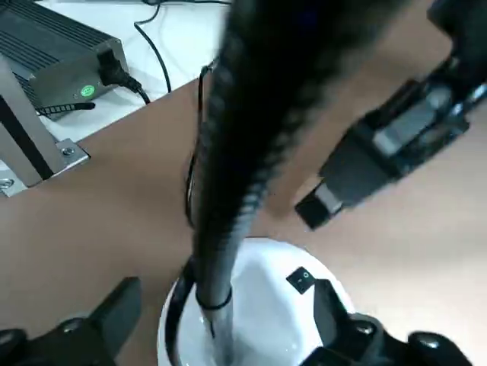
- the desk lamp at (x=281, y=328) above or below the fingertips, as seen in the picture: below
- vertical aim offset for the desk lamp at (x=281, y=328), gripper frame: down: 5.2 cm
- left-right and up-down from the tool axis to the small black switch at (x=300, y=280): right: 4.9 cm; down: 2.7 cm
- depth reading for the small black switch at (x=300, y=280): 22.1 cm
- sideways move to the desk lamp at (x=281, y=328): right: 3.3 cm
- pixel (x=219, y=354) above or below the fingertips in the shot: below
